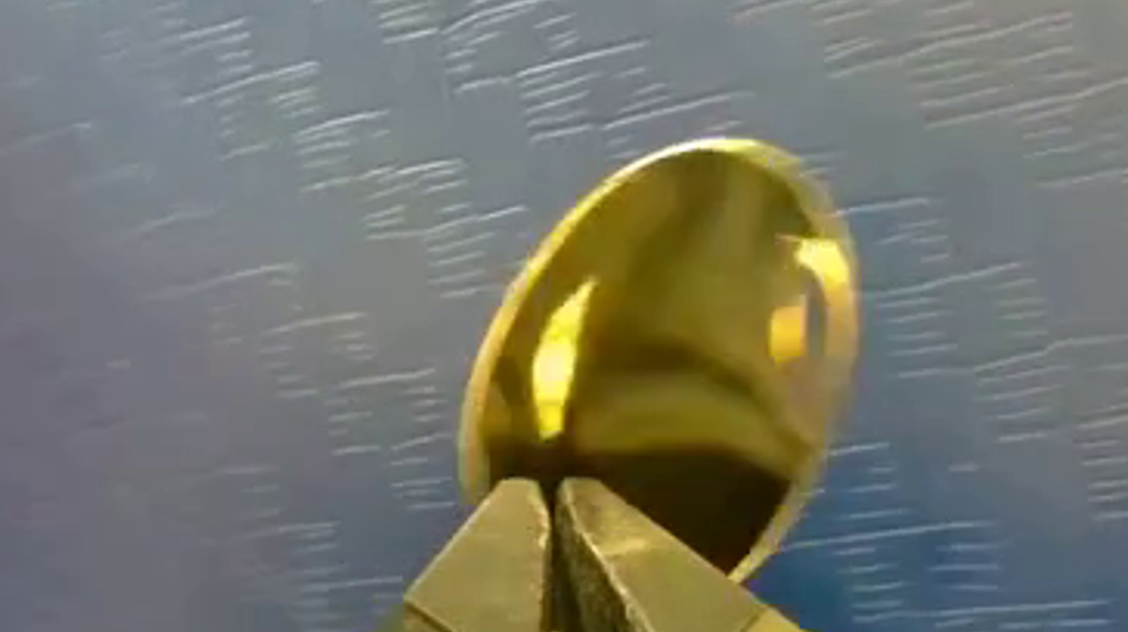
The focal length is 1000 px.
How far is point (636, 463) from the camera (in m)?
0.124
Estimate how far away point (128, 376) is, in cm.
13.5
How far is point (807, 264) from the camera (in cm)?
11.3
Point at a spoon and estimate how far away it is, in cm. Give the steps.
Position in the image: (667, 357)
Edge pixels: (512, 288), (843, 390)
Apparent size = sqrt((843 - 512)**2 + (390 - 288)**2) = 346 px
True size ~ 4.1 cm
Distance from the camera = focal length * true size / apparent size = 1000 * 4.1 / 346 = 11.8 cm
